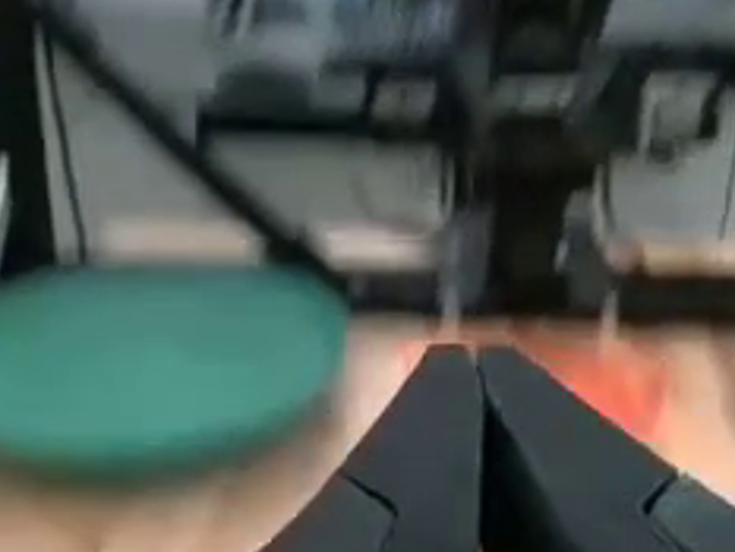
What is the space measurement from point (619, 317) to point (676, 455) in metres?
0.16

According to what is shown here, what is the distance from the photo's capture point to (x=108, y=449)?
52.3cm

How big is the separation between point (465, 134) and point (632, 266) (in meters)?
0.27

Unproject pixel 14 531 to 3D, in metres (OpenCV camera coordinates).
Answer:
(-0.169, 0.122, 0.503)

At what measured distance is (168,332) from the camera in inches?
26.91

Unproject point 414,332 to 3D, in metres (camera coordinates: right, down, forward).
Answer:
(0.033, 0.038, 0.709)

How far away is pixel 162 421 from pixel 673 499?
0.54 metres

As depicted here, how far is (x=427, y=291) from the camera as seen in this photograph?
752 millimetres

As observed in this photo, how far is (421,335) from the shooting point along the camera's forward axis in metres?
0.70

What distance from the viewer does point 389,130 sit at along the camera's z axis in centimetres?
56.6

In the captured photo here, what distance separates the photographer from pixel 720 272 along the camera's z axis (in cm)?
74.5

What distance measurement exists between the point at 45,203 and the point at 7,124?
6.1 cm

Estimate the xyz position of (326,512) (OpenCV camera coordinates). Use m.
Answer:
(-0.003, 0.016, 0.070)

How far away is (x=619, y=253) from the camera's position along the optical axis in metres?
0.77

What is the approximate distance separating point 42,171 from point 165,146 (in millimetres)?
91

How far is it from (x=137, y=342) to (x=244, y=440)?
0.16 m

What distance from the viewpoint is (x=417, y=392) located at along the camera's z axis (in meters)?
0.09

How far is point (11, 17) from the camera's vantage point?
67.8cm
